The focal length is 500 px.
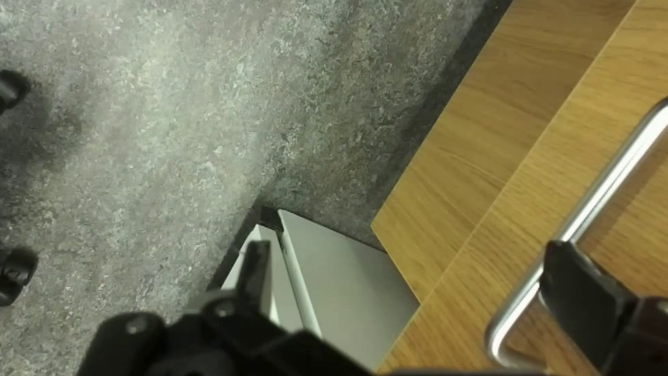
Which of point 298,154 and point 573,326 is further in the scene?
point 298,154

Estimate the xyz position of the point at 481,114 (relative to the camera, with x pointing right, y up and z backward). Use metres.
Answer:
(0.205, 0.103, -0.718)

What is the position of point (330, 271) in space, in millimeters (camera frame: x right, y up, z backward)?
(-6, -135, -812)

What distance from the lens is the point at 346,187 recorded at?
948 mm

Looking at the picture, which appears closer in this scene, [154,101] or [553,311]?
[553,311]

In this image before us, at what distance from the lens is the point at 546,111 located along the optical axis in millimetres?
610

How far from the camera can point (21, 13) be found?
76.1 cm

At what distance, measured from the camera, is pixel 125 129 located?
2.770ft

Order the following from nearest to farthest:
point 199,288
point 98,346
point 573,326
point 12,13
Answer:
1. point 98,346
2. point 573,326
3. point 12,13
4. point 199,288

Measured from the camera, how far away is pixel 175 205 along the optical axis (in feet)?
2.96

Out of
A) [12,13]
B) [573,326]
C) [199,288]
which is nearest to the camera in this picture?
[573,326]

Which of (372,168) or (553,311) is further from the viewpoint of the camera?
(372,168)

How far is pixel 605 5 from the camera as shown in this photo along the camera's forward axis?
604 mm

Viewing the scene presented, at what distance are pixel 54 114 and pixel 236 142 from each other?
305 mm

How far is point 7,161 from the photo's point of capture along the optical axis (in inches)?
32.59

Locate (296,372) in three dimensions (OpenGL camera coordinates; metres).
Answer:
(-0.007, -0.032, -0.087)

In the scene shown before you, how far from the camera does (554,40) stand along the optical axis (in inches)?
25.75

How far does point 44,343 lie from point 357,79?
2.591 ft

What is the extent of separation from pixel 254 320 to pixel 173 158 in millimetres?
812

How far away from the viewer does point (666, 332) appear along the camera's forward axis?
10.7 centimetres

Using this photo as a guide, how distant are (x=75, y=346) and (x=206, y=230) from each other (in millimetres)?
366

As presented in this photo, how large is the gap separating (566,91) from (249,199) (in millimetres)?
551

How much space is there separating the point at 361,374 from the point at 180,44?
0.81m
